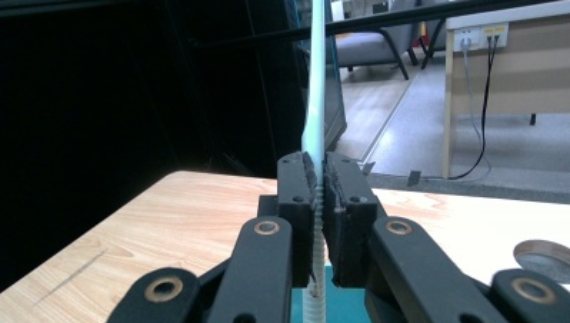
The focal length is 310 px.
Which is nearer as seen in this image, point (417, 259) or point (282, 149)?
point (417, 259)

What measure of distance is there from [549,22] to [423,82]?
6.573ft

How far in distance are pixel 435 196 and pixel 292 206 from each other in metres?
0.339

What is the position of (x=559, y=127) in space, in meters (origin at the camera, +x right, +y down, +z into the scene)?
(1.520, -0.187, 1.687)

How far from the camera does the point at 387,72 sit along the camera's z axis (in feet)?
11.575

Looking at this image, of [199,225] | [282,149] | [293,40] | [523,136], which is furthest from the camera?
[523,136]

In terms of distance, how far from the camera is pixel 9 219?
82.4 cm

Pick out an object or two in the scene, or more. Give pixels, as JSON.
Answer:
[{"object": "pale handle", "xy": [316, 99]}]

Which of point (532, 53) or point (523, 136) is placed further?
point (523, 136)

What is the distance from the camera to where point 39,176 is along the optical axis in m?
0.894

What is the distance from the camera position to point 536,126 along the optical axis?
1.748m

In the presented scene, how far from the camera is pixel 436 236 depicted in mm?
310

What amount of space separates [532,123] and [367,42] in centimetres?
161.0

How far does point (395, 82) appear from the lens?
3.135 meters

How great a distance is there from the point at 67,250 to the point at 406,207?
0.455m

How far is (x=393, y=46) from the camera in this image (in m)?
2.898

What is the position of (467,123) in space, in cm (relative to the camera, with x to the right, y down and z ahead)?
(115.3, -23.9, 193.3)

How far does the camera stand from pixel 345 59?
307.6 centimetres
